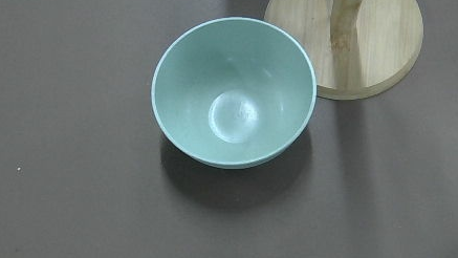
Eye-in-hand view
Wider than 7.8 centimeters? I mean the pale green bowl.
A) No B) Yes
B
So how far away from us is the pale green bowl in this picture?
A) 20 centimeters B) 44 centimeters
B
